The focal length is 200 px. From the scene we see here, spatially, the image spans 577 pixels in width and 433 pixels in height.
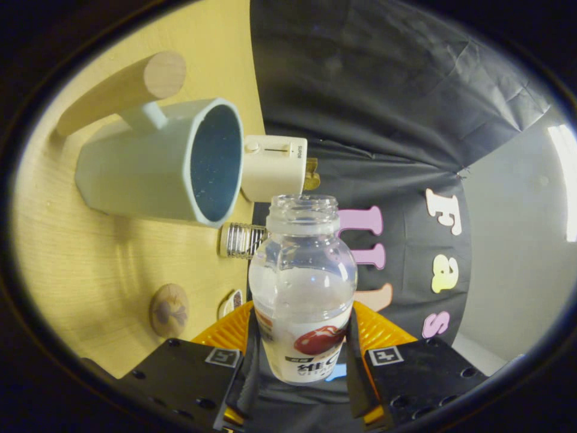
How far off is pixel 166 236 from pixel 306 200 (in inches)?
7.84

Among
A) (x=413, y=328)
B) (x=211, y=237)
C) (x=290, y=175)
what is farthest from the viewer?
(x=413, y=328)

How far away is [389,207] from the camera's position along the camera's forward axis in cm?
97.3

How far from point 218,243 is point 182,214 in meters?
0.311

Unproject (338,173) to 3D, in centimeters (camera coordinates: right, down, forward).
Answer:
(27.3, -27.8, 105.4)

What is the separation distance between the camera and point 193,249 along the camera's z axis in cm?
27.4

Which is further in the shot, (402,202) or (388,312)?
(402,202)

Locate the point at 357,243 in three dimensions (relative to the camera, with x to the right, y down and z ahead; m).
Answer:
(0.323, 0.146, 0.872)

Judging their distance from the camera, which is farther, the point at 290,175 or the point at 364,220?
the point at 364,220

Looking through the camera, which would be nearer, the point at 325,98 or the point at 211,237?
the point at 211,237

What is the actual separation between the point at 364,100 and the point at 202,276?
3.572 ft

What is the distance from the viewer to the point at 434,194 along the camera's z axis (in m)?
1.045

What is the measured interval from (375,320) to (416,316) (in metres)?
1.021

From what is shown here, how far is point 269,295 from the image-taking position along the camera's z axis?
0.298ft

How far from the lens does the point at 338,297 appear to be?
0.287 ft

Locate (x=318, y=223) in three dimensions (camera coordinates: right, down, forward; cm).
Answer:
(1.4, 0.4, 9.2)

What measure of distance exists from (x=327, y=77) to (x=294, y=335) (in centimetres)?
103.9

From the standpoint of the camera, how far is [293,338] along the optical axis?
0.286 feet

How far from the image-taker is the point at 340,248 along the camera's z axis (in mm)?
99

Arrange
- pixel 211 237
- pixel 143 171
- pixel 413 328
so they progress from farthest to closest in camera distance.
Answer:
1. pixel 413 328
2. pixel 211 237
3. pixel 143 171

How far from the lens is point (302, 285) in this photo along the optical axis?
3.44 inches

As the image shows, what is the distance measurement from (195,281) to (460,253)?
4.614 ft

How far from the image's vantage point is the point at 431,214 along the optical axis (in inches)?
38.34
